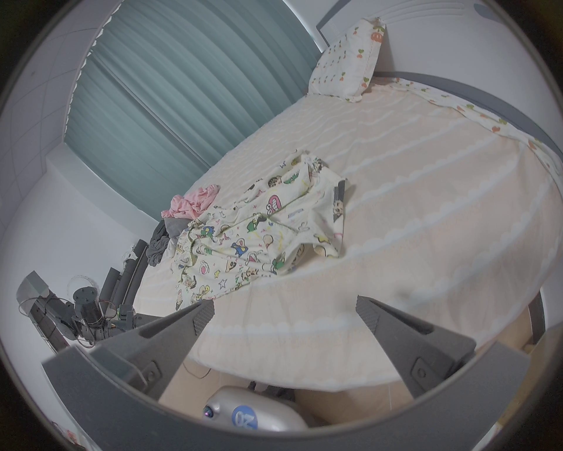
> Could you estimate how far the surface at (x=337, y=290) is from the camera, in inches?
6.7 in
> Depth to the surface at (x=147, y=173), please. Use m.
1.584 m
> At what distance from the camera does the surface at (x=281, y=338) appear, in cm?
17.2 cm
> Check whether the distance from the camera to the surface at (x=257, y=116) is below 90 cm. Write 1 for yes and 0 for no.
0
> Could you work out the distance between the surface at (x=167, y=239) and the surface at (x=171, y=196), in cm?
153.0 cm
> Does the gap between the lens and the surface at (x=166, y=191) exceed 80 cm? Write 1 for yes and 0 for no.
1
